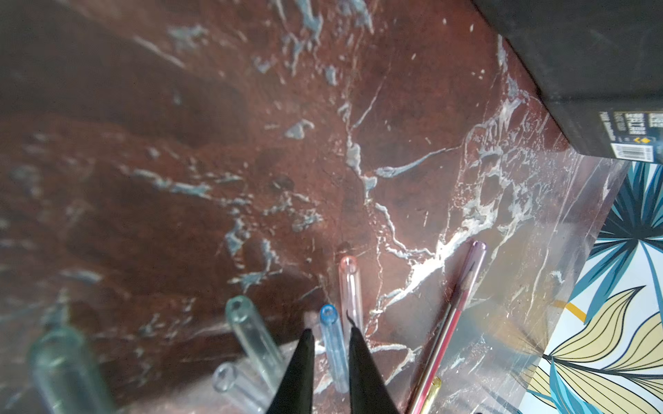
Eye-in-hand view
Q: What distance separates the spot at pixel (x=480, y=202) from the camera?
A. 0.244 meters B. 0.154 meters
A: B
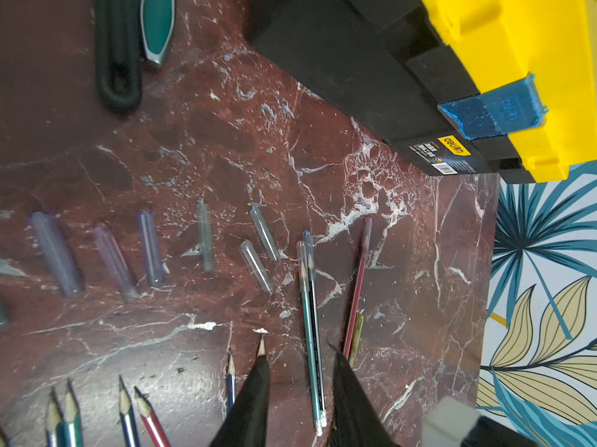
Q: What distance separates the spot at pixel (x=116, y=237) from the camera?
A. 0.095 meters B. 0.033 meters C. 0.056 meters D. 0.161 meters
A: D
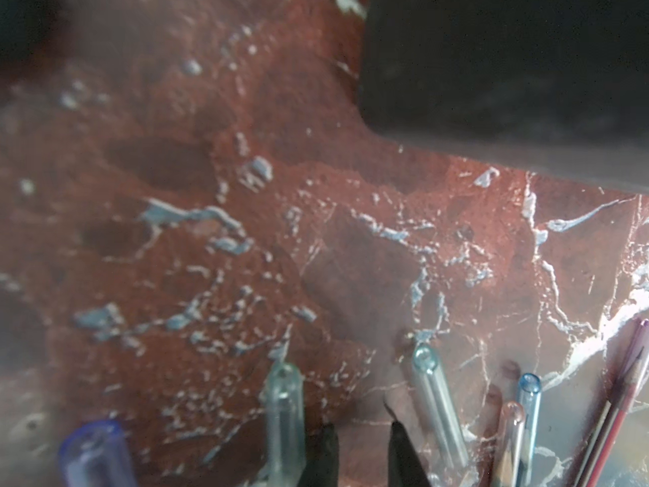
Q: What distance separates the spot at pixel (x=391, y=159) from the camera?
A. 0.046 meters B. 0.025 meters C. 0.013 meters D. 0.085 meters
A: D
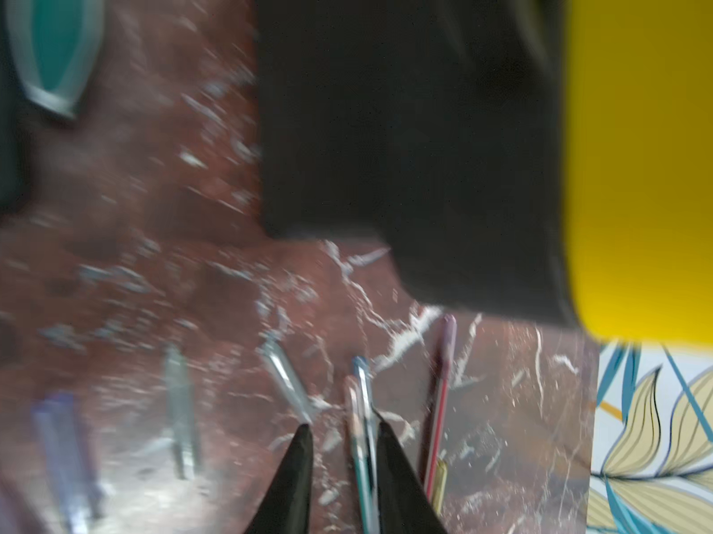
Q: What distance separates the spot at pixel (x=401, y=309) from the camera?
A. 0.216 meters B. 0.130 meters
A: A
